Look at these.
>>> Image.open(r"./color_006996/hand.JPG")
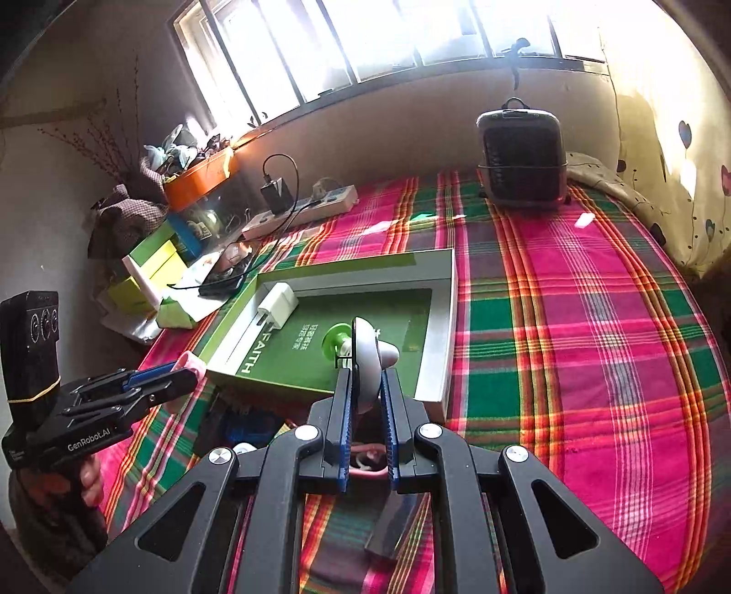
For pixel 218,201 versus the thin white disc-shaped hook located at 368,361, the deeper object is pixel 218,201.
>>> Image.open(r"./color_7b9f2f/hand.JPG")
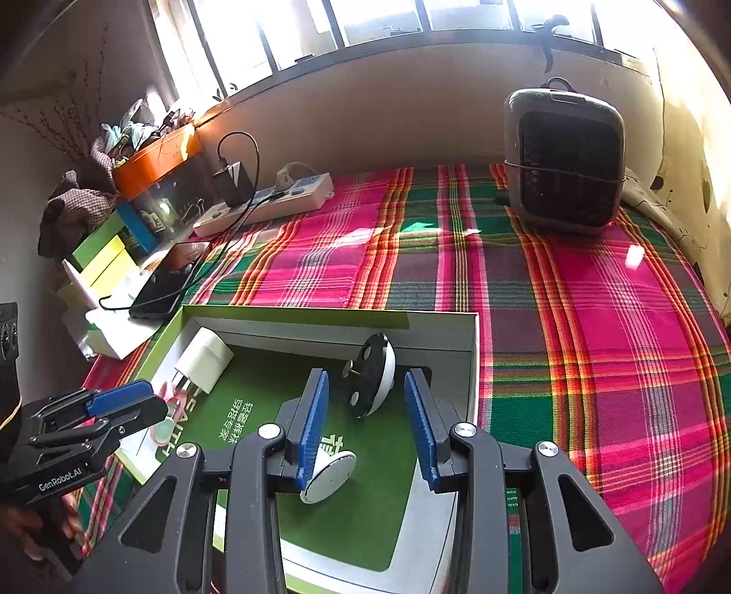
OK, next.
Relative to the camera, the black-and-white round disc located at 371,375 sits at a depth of 14cm.
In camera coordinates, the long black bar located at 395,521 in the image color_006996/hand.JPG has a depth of 13cm.
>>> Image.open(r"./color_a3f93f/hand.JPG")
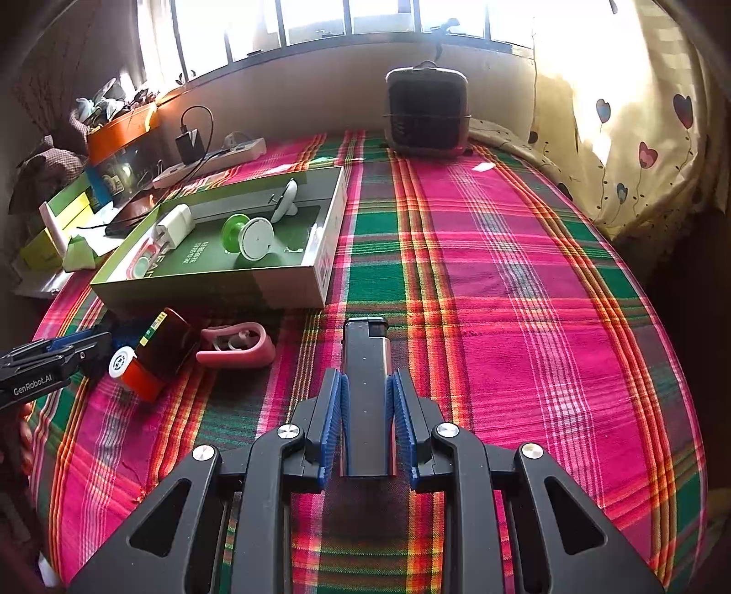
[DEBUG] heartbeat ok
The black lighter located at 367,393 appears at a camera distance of 11cm.
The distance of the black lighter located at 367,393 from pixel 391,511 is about 5cm.
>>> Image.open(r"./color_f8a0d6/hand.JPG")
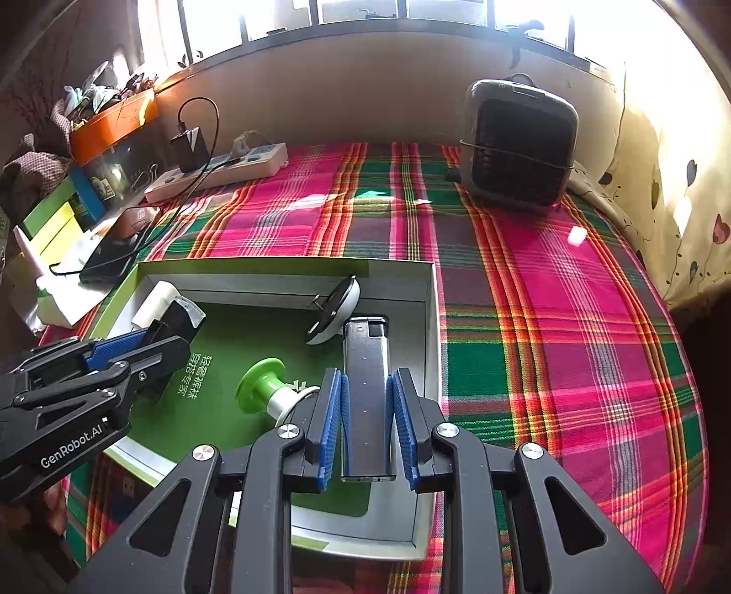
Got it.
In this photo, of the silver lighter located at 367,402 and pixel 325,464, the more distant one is the silver lighter located at 367,402.
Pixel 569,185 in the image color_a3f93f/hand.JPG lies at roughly 36cm from the camera.
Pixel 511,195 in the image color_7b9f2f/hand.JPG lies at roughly 23cm from the camera.
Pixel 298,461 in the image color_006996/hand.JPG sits 7cm from the camera.
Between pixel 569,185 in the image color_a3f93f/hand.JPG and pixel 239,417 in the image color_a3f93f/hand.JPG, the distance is 55cm.
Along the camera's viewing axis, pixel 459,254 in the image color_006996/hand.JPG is 29cm out.
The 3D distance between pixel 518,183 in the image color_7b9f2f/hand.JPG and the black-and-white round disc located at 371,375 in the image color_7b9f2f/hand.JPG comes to 21cm.
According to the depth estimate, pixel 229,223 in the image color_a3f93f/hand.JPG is 20cm from the camera.
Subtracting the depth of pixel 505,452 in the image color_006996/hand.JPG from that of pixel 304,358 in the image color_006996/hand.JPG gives 19cm.
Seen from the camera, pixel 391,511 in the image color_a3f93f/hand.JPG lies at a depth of 10cm.
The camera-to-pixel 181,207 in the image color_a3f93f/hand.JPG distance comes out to 24cm.
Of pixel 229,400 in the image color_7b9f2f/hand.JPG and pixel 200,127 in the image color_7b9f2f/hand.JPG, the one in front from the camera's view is pixel 229,400 in the image color_7b9f2f/hand.JPG.
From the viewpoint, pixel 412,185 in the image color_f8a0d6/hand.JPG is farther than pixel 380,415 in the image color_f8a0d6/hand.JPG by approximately 19cm.
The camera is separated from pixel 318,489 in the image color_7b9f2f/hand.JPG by 11cm.
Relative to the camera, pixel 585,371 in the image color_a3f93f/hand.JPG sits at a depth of 13cm.
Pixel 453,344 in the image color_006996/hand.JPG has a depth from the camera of 21cm.
